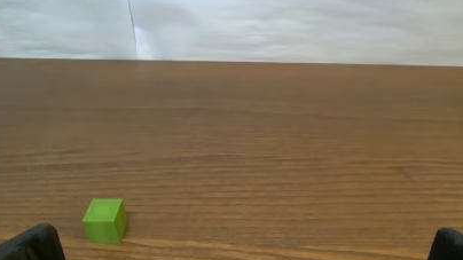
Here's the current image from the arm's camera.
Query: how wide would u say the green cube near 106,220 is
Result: I'd estimate 3.5 cm.
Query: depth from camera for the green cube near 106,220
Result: I'd say 30.7 cm.
